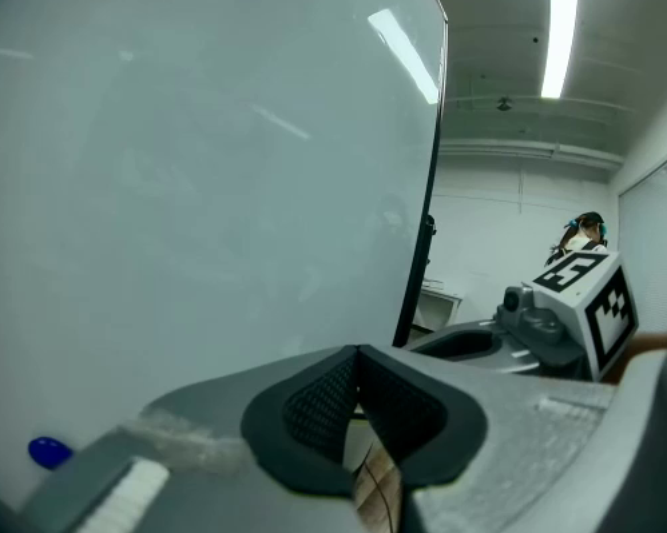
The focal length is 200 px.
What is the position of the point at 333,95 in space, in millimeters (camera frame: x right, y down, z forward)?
(-2, -132, 124)

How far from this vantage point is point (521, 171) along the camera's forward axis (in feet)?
5.710

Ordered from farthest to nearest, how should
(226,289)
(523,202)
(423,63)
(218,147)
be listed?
1. (523,202)
2. (423,63)
3. (226,289)
4. (218,147)

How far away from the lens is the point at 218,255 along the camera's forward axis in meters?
0.107

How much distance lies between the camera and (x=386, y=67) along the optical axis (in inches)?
5.95

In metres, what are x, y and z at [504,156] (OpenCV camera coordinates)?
(2.207, -1.370, 1.846)

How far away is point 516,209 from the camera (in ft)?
5.935

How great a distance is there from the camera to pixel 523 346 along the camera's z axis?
0.356ft

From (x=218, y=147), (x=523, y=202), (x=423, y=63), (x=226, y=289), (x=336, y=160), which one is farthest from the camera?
(x=523, y=202)

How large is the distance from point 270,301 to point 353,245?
95 millimetres

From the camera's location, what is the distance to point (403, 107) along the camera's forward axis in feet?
0.623

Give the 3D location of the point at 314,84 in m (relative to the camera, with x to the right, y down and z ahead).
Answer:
(-0.016, -0.128, 0.110)

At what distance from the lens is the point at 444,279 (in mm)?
2260

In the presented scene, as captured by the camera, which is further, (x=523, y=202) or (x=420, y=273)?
(x=523, y=202)

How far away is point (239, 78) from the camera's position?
0.078 metres

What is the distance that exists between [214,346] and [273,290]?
0.054m

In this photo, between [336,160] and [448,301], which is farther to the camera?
[448,301]

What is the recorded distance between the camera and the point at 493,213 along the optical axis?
196.3cm

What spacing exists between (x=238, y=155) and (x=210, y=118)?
2.5 centimetres

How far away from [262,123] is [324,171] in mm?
59

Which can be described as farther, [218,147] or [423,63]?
[423,63]

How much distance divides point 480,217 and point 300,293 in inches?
105.79

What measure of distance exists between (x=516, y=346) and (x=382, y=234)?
0.559 ft
